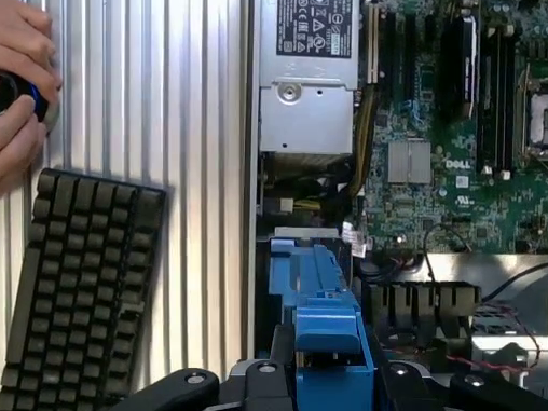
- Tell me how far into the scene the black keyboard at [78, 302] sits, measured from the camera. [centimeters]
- 41.9 cm, roughly.
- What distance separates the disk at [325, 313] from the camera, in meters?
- Roughly 0.132 m.
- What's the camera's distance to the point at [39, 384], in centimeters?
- About 42.1 cm.
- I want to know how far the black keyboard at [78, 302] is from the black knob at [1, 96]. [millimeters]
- Estimated: 204 mm.
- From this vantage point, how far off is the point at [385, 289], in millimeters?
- About 363 mm.
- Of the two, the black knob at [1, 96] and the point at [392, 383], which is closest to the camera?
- The point at [392, 383], it seems.
